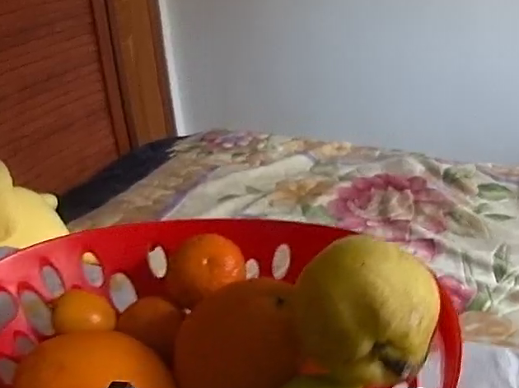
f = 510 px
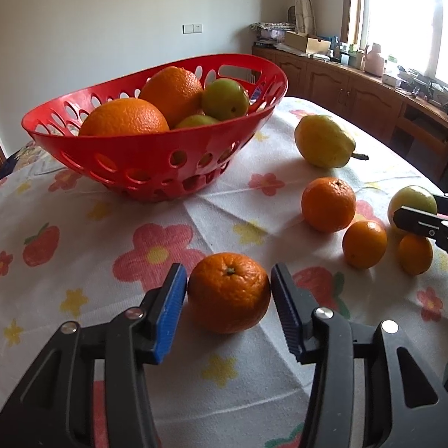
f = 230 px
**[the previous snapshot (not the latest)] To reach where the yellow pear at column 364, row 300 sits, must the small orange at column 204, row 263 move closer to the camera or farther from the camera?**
closer

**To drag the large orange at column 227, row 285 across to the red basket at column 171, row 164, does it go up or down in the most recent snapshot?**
up

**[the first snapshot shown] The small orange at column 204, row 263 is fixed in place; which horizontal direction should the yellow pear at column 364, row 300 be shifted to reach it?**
left

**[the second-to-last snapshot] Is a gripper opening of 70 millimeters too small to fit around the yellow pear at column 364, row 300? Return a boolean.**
false

